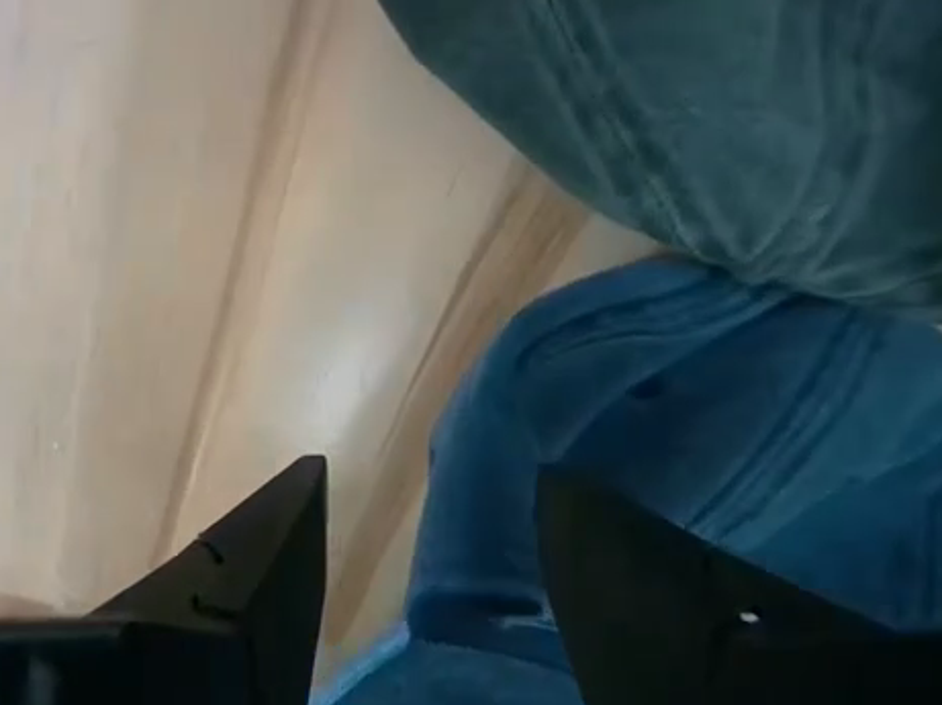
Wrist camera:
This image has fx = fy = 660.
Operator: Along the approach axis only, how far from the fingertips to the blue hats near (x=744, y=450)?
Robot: 6.2 cm
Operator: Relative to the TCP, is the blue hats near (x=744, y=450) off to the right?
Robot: Yes
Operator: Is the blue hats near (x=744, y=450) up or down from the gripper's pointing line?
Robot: Down
